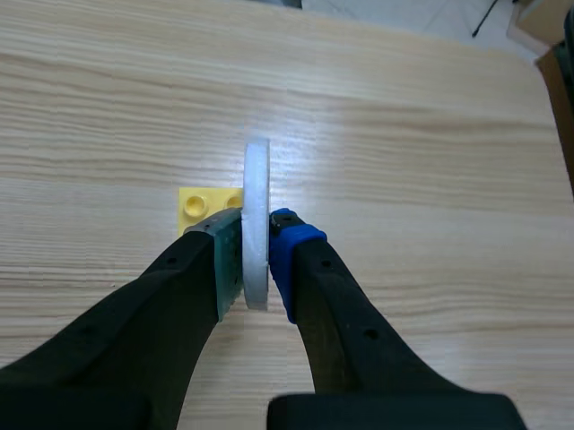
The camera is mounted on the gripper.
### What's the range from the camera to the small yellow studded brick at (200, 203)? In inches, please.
8.5

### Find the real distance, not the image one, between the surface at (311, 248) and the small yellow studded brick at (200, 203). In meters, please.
0.134

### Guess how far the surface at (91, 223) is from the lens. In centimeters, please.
19.9

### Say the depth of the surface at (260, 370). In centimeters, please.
19.8

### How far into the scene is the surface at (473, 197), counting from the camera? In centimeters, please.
26.4

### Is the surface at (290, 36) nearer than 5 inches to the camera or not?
nope

